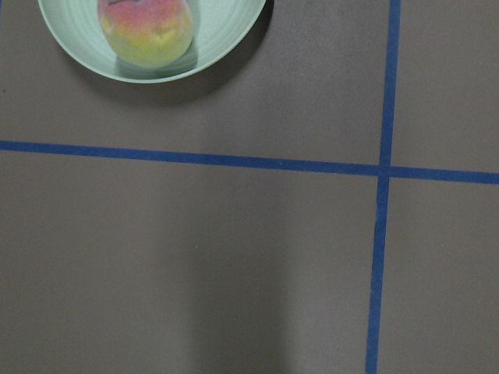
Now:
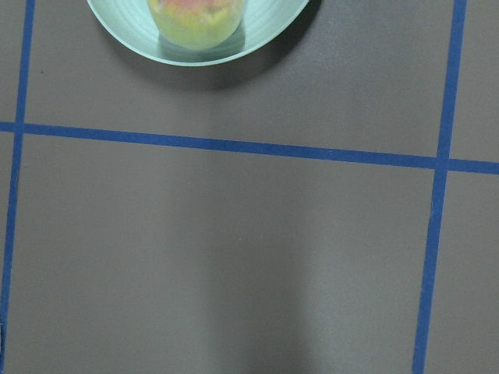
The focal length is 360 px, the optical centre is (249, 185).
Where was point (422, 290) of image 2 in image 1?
[372, 291]
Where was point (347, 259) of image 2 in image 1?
[300, 264]
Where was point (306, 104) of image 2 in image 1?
[257, 118]
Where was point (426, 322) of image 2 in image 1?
[377, 323]
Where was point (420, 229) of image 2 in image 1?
[367, 233]
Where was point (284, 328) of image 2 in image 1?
[243, 335]
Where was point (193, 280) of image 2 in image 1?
[153, 291]
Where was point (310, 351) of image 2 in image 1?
[268, 356]
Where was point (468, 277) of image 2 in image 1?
[414, 277]
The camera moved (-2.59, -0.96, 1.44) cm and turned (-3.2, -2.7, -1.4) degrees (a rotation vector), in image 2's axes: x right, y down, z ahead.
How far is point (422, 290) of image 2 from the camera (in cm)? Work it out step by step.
Match in image 1: (372, 291)
Lens distortion: small
Corrected for the turn = (372, 291) rotated by (3.2, 2.7, 1.4) degrees = (387, 274)
Parallax in x = 387 - 422 = -35 px
Pixels from centre = 387 - 249 = 138 px
Depth = (focal length × move right - pixels from centre × move ahead) / parallax = (360 × (-2.59) - 138 × 1.44) / (-35) = (-932.4 - 198.72) / (-35) = -1131.12 / (-35) = 32.3 cm
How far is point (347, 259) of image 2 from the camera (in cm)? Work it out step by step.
Match in image 1: (300, 264)
Lens distortion: small
Corrected for the turn = (300, 264) rotated by (3.2, 2.7, 1.4) degrees = (315, 245)
Parallax in x = 315 - 347 = -32 px
Pixels from centre = 315 - 249 = 66 px
Depth = (focal length × move right - pixels from centre × move ahead) / parallax = (360 × (-2.59) - 66 × 1.44) / (-32) = (-932.4 - 95.04) / (-32) = -1027.44 / (-32) = 32.1 cm
